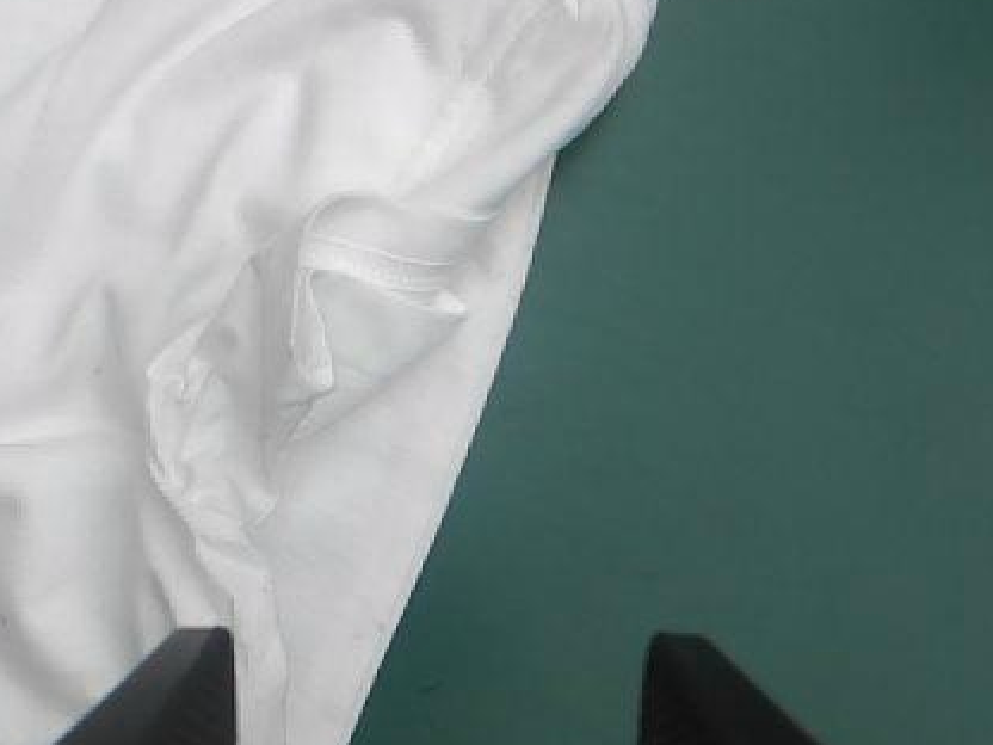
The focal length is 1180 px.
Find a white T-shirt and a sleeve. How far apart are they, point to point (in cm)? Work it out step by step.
White T-shirt: pixel (103, 216), depth ≈ 32.1 cm
Sleeve: pixel (290, 411), depth ≈ 28.7 cm
Gap in the image plane ≈ 7.6 cm
Depth gap = 32.1 - 28.7 = 3.4 cm
Total distance = sqrt(gap in the image plane^2 + depth gap^2) = sqrt(7.6^2 + 3.4^2) = 8.3 cm
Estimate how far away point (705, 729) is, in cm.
9.8
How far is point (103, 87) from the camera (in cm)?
32.5
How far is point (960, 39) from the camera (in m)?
0.351
